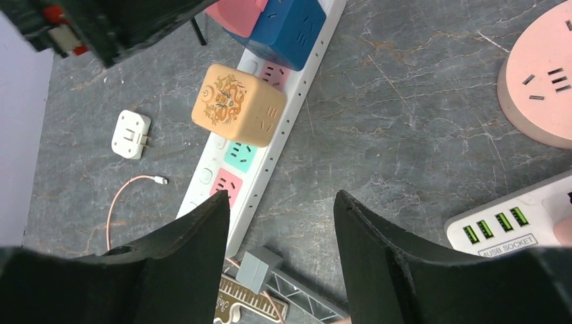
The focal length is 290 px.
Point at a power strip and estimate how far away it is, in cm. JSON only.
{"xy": [237, 172], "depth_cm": 30.1}
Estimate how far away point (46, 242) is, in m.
0.517
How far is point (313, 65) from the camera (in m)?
0.290
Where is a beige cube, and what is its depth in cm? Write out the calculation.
Position in the image: (239, 104)
Edges: (199, 92), (278, 121)
Span in pixels = √((278 - 199)² + (121 - 92)²) = 84 px
Actual span ≈ 7.4 cm
Depth = focal length · actual span / span in pixels = 290 · 7.4 / 84 = 25.5 cm
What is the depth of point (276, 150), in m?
0.301
